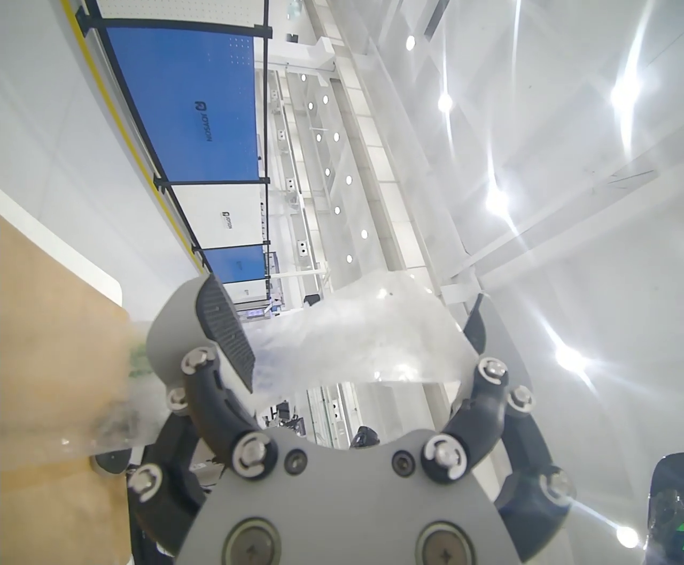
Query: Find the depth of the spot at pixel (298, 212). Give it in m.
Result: Depth: 7.318 metres.
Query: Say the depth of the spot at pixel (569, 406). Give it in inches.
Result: It's roughly 151.8 inches from the lens.
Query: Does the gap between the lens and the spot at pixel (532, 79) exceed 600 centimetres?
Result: Nope
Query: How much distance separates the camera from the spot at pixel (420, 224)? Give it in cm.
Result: Depth: 605.0 centimetres.
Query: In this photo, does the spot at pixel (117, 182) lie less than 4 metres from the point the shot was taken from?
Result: Yep
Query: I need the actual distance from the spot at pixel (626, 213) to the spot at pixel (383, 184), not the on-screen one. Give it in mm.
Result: My estimate is 4502 millimetres.
